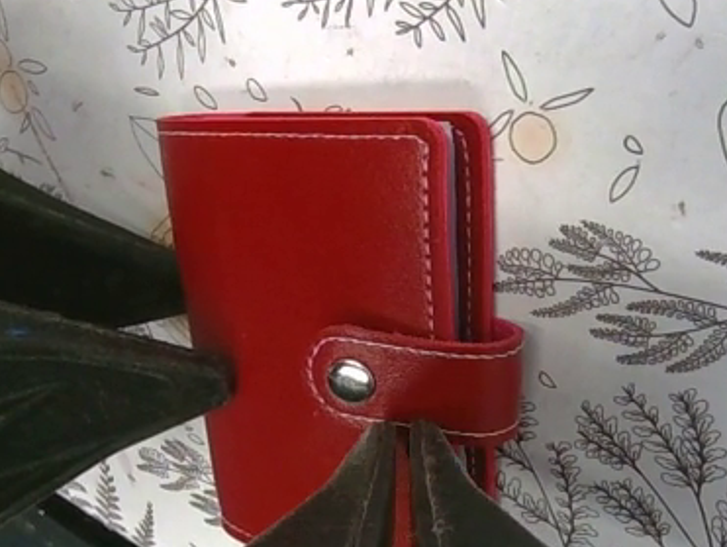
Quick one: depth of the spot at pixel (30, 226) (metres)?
0.174 m
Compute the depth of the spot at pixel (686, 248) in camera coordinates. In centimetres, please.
13.3 cm
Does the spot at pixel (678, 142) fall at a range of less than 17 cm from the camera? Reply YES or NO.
YES
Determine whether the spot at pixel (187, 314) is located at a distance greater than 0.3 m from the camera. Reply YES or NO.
NO
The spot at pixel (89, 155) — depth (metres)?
0.211 m
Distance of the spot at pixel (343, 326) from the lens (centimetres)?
15.5 cm
